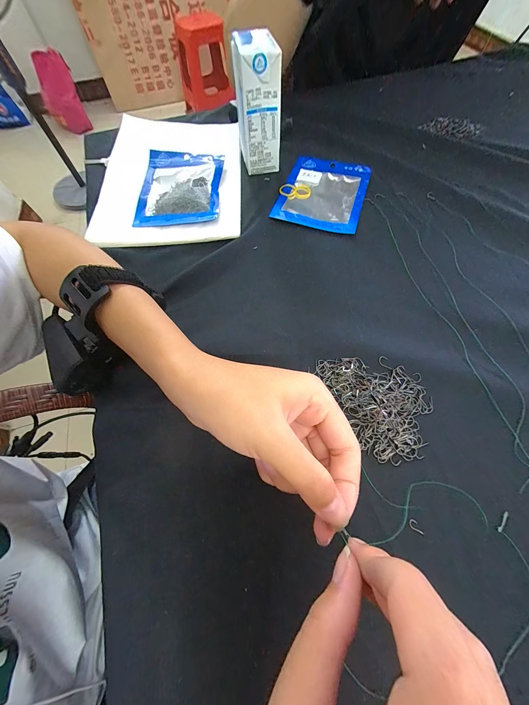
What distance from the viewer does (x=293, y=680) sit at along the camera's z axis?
3.46 inches

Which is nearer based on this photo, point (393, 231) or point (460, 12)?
point (393, 231)

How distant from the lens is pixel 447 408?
192 millimetres

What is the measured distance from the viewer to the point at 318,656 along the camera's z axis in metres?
0.09

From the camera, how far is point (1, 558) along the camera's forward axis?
0.19m

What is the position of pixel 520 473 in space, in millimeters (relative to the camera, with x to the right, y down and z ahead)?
(176, 83, 172)

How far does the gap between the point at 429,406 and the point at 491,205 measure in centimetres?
26.9

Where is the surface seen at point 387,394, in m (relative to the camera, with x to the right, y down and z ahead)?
(0.096, 0.033, 0.196)

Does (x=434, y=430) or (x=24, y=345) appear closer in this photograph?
(x=434, y=430)

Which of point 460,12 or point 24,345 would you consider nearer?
point 24,345

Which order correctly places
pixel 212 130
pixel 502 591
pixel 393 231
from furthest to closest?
pixel 212 130 > pixel 393 231 > pixel 502 591

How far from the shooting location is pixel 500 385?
0.20 metres

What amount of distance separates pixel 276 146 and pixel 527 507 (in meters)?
0.41

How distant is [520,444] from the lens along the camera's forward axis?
18.0 cm

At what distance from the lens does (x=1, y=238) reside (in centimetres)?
19.2

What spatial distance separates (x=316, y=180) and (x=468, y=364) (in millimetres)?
273

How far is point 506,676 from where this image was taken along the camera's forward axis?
0.433 ft

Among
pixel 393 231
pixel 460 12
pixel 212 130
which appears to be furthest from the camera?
pixel 460 12

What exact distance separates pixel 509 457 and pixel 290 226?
0.912 ft

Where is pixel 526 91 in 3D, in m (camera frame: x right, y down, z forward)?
(0.421, -0.420, 0.401)

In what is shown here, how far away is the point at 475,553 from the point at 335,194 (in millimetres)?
354

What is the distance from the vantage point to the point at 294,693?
8.6 cm

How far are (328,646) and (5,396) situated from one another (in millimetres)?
435
